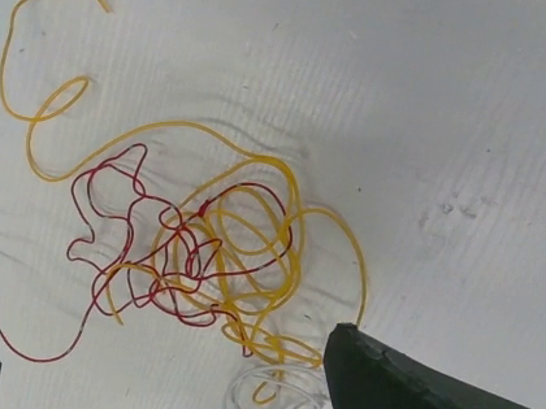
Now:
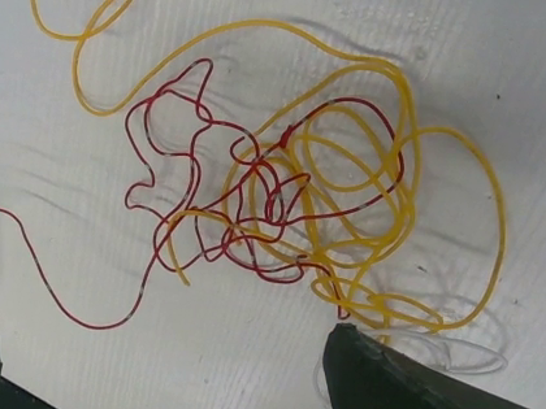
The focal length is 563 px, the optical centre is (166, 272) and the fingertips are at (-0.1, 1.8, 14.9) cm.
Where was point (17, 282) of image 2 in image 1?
out of view
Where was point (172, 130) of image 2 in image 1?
[110, 197]
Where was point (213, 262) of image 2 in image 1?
[142, 308]
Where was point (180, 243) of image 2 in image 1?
[115, 291]
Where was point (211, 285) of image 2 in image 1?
[139, 327]
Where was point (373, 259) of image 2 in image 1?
[270, 308]
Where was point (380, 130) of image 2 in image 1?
[275, 208]
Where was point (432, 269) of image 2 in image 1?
[315, 317]
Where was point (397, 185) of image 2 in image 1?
[287, 251]
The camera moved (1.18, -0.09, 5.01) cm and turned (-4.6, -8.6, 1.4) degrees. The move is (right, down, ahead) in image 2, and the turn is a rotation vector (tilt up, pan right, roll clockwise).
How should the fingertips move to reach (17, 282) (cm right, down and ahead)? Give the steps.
In image 1: out of view, so can't triangulate
Depth by eye ≈ 34.7 cm
Right of the camera = (x − centre x) × depth / focal length = (17 − 166) × 34.7 / 563 = -9.2 cm
Down from the camera = (y − centre y) × depth / focal length = (282 − 272) × 34.7 / 563 = 0.6 cm
Offset = (right, down, depth) − fingertips = (-9.2, 0.6, 34.7) − (-0.1, 1.8, 14.9) = (-9.1, -1.2, 19.8) cm
Between the fingers? no
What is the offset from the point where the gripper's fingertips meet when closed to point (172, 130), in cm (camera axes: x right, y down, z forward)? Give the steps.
In image 1: (110, 197)
Lens distortion: small
Corrected for the turn = (110, 197) rotated by (4.6, 8.6, -1.4) degrees = (192, 151)
Parallax in y = 151 − 130 = 21 px
Pixels from centre = 151 − 272 = -121 px
Depth = (focal length × move down − pixels from centre × move ahead) / parallax = (563 × (-0.09) − (-121) × 5.01) / 21 = (-50.67 − (-606.21)) / 21 = 555.54 / 21 = 26.5 cm
Right of the camera = (x − centre x) × depth / focal length = (172 − 166) × 26.5 / 563 = 0.3 cm
Down from the camera = (y − centre y) × depth / focal length = (130 − 272) × 26.5 / 563 = -6.7 cm
Offset = (right, down, depth) − fingertips = (0.3, -6.7, 26.5) − (-0.1, 1.8, 14.9) = (0.4, -8.5, 11.6) cm
Between the fingers? no
